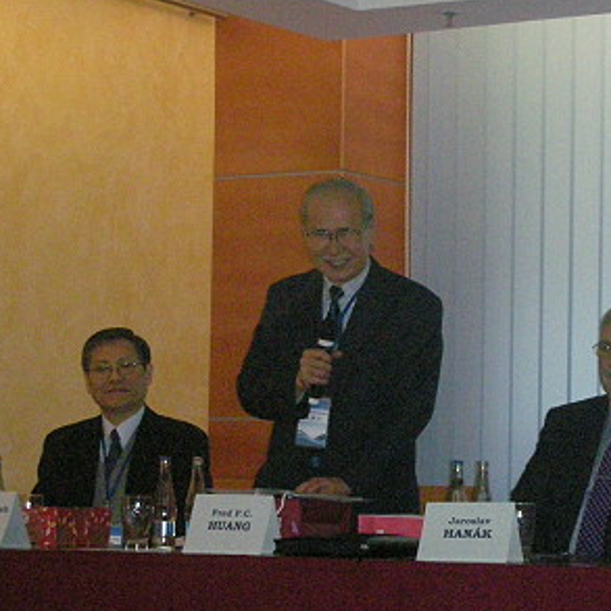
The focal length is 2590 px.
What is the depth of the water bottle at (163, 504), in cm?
622.9
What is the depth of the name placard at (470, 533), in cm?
576.4
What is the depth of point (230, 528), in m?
5.975
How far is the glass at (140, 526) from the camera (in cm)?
619.6
